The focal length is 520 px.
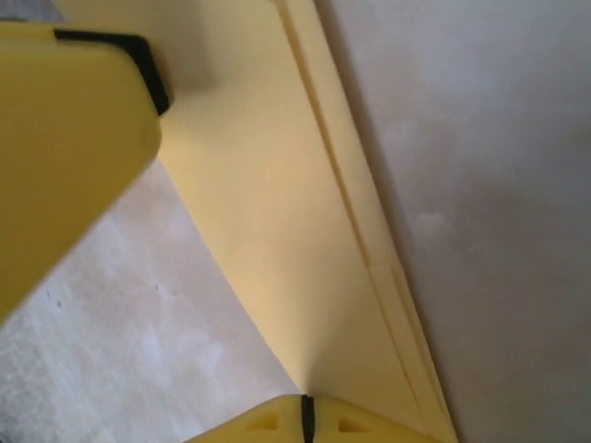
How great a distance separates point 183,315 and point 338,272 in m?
0.056

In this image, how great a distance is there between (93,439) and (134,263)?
12.3 centimetres

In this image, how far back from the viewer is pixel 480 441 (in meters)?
0.070

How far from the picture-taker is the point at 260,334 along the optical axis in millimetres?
102

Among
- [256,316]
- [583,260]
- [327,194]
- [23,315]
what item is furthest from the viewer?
[23,315]

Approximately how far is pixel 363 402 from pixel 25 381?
0.854 ft

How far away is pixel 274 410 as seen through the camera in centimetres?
8.3

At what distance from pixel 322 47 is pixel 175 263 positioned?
0.218ft

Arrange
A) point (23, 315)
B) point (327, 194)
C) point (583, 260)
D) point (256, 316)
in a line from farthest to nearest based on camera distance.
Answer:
point (23, 315), point (256, 316), point (327, 194), point (583, 260)

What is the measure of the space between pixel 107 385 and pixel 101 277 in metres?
0.049

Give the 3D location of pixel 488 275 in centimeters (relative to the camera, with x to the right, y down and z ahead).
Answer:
(2.3, 0.6, 6.1)

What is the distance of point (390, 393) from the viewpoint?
0.257 ft

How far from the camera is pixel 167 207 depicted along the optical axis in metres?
0.113

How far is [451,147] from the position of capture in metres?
0.060

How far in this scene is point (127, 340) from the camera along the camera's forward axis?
153mm

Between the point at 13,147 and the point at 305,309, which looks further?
the point at 305,309

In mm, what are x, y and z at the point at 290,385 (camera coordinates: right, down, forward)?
(-1, 31, 99)

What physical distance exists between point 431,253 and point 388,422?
0.096 ft

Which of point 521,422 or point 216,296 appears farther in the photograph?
point 216,296

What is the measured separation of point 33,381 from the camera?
26.9cm

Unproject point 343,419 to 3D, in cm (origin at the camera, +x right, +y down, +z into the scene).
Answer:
(0.8, 3.1, 8.0)

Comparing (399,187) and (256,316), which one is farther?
(256,316)

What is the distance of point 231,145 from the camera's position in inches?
3.44
